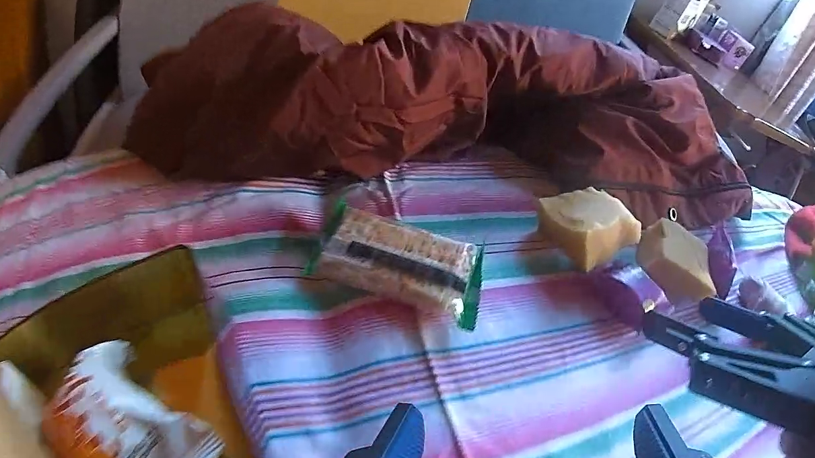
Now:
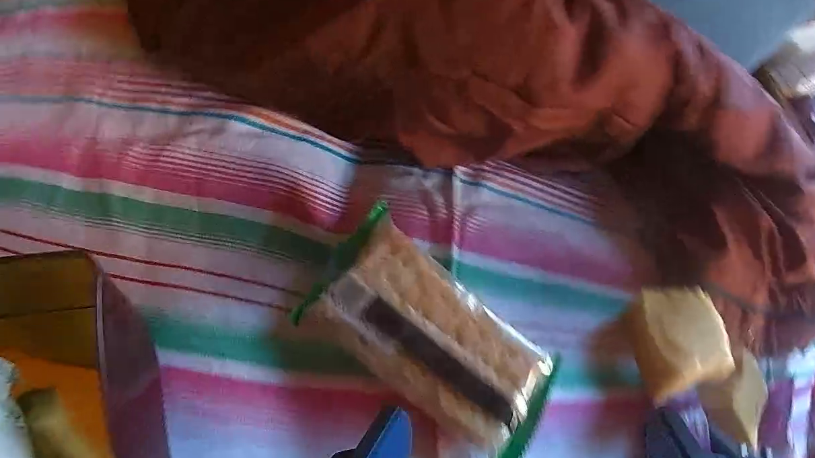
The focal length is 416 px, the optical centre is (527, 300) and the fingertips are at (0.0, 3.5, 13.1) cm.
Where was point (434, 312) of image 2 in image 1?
[389, 240]
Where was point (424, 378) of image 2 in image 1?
[394, 274]
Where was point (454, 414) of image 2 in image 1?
[417, 290]
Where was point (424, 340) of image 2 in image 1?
[387, 254]
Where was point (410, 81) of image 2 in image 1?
[332, 125]
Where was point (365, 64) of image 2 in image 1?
[304, 127]
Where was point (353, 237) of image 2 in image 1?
[331, 223]
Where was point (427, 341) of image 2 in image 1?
[389, 254]
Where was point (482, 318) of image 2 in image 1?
[420, 235]
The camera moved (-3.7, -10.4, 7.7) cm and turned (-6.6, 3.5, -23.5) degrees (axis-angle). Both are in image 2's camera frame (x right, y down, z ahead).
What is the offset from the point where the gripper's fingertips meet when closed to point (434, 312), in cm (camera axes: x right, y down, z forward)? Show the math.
Same point in image 1: (389, 240)
Lens distortion: small
Corrected for the turn = (389, 240) rotated by (6.6, -3.5, 23.5) degrees = (404, 131)
Parallax in y = 131 - 312 = -181 px
Pixels from centre = 131 - 300 = -169 px
Depth = (focal length * move down - pixels from centre * move ahead) / parallax = (416 * (-10.4) - (-169) * 7.7) / (-181) = (-4326.4 - (-1301.3)) / (-181) = -3025.1 / (-181) = 16.7 cm
Right of the camera = (x - centre x) * depth / focal length = (434 - 527) * 16.7 / 416 = -3.7 cm
Down from the camera = (y - centre y) * depth / focal length = (312 - 300) * 16.7 / 416 = 0.5 cm
From the fingertips = (right, down, depth) - fingertips = (-3.7, 0.5, 16.7) - (0.0, 3.5, 13.1) = (-3.7, -3.0, 3.6) cm
Between the fingers? no
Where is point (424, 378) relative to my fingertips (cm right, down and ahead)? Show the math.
Same point in image 1: (394, 274)
Lens distortion: small
Corrected for the turn = (394, 274) rotated by (6.6, -3.5, 23.5) degrees = (395, 167)
Parallax in y = 167 - 378 = -211 px
Pixels from centre = 167 - 300 = -133 px
Depth = (focal length * move down - pixels from centre * move ahead) / parallax = (416 * (-10.4) - (-133) * 7.7) / (-211) = (-4326.4 - (-1024.1)) / (-211) = -3302.3 / (-211) = 15.7 cm
Right of the camera = (x - centre x) * depth / focal length = (424 - 527) * 15.7 / 416 = -3.9 cm
Down from the camera = (y - centre y) * depth / focal length = (378 - 300) * 15.7 / 416 = 2.9 cm
From the fingertips = (right, down, depth) - fingertips = (-3.9, 2.9, 15.7) - (0.0, 3.5, 13.1) = (-3.9, -0.6, 2.6) cm
Between the fingers? no
